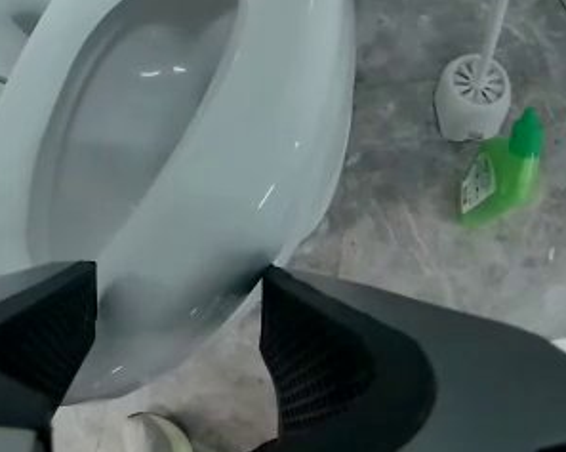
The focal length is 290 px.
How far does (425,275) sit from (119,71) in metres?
0.514

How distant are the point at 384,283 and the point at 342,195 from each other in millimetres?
151

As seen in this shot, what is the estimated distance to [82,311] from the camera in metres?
0.076

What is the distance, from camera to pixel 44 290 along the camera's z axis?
0.193 feet

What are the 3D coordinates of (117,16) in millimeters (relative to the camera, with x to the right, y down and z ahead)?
(-175, -230, 226)

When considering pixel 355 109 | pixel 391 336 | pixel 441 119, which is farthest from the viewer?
pixel 355 109

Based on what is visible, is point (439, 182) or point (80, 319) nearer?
point (80, 319)

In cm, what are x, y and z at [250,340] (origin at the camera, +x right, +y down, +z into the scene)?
(-4.6, 19.3, 50.6)

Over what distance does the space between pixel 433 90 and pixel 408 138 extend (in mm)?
102

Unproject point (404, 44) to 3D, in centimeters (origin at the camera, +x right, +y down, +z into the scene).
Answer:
(26.3, -32.5, 50.9)

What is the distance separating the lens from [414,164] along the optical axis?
18.99 inches

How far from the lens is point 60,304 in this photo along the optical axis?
6.3 cm

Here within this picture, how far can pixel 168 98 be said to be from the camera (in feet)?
1.101

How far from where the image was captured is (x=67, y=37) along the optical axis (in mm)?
206

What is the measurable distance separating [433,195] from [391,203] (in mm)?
66

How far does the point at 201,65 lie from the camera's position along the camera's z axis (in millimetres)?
356

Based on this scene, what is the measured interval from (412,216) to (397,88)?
227 mm

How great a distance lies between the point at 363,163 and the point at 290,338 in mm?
461

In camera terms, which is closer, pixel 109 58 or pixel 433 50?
pixel 109 58

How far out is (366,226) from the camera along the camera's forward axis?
0.491m

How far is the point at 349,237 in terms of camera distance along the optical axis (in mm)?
496

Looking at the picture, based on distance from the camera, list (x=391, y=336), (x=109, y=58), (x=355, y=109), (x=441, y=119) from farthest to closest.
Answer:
(x=355, y=109), (x=441, y=119), (x=109, y=58), (x=391, y=336)

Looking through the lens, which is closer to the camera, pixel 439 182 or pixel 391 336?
pixel 391 336
